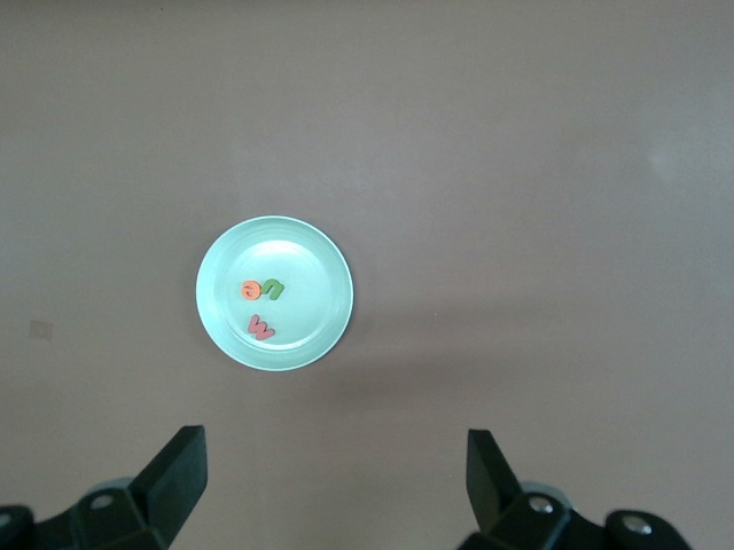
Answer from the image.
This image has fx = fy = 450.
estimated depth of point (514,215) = 57.8 cm
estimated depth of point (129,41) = 55.7 cm
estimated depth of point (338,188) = 57.5 cm
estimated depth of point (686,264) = 58.5 cm
